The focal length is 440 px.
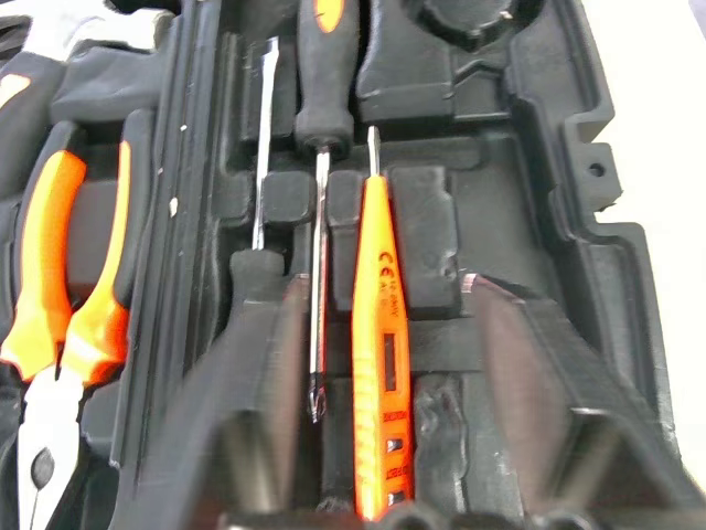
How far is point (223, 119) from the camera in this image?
16.8 centimetres

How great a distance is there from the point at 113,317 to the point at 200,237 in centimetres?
3.9

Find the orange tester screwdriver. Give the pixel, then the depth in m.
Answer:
(382, 320), 0.128 m

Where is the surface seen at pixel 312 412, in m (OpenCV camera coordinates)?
(-0.013, 0.046, 0.136)

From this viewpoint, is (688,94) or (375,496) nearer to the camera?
(375,496)

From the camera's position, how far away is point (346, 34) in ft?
0.55

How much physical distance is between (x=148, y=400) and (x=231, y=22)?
0.502 feet

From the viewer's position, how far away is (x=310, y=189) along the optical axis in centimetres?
15.2

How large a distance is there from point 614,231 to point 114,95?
192mm

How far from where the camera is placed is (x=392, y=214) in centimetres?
14.7

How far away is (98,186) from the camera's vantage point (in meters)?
0.17

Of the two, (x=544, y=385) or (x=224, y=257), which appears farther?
(x=224, y=257)

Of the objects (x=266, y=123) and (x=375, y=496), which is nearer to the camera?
(x=375, y=496)

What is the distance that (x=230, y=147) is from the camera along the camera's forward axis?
165 mm

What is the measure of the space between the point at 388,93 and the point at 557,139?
0.06 m

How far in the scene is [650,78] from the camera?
16.4cm

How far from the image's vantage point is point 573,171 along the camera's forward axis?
13.5 cm

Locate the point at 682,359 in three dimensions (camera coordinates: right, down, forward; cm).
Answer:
(10.6, 3.0, 13.8)
